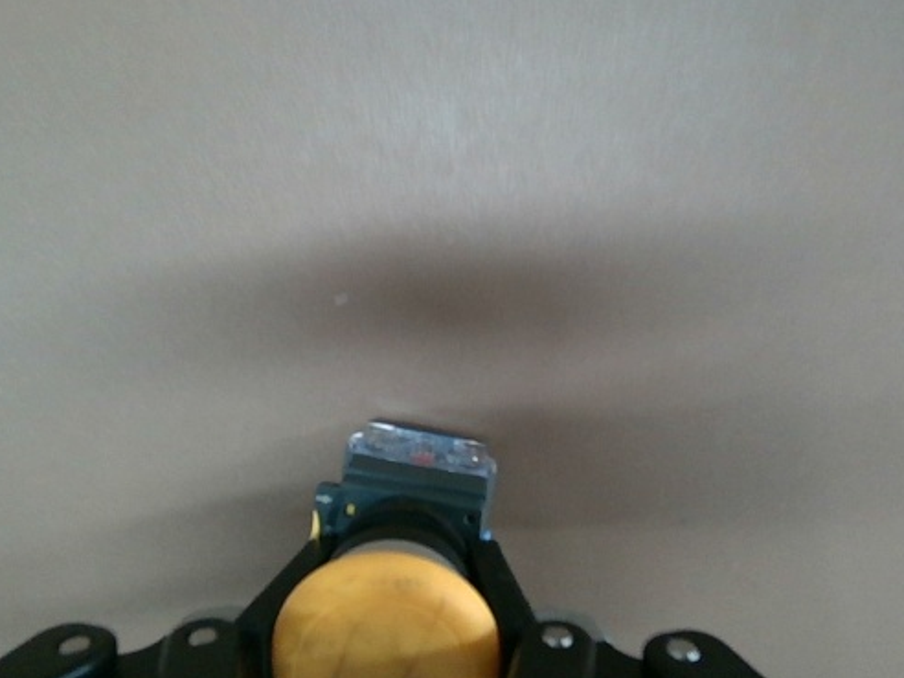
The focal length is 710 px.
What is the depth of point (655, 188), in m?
0.186
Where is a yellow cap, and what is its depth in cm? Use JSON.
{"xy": [384, 636], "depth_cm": 11.8}
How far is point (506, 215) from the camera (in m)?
0.188
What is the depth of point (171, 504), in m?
0.204
